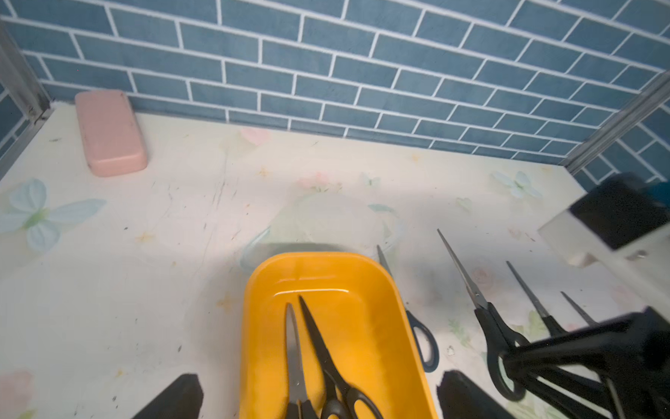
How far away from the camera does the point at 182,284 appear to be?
28.3 cm

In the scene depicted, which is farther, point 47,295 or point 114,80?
point 114,80

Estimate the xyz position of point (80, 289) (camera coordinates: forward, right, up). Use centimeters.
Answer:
(25.3, -27.7, -8.1)

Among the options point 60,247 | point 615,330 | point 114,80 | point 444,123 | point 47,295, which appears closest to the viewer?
point 615,330

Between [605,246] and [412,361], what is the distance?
0.548ft

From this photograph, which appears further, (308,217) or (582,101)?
(582,101)

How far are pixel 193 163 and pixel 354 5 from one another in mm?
338

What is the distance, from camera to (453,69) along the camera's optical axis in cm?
50.5

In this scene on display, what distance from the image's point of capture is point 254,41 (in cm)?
42.4

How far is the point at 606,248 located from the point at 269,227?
1.063 feet

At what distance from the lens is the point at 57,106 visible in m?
0.41

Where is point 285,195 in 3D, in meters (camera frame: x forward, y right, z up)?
(0.405, -0.082, 0.019)

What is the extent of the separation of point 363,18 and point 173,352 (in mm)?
501

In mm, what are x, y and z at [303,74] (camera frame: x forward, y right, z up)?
(471, -58, 225)

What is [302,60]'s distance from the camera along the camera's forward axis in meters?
0.46

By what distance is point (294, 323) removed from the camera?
0.28 m

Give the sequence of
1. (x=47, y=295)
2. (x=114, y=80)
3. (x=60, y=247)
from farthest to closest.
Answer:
(x=114, y=80), (x=60, y=247), (x=47, y=295)

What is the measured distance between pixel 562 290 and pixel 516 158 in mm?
374

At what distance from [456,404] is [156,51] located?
553mm

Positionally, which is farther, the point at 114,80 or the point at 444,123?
the point at 444,123

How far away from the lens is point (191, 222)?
1.097 feet

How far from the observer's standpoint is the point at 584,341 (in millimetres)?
157

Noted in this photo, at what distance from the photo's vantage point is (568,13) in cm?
46.6
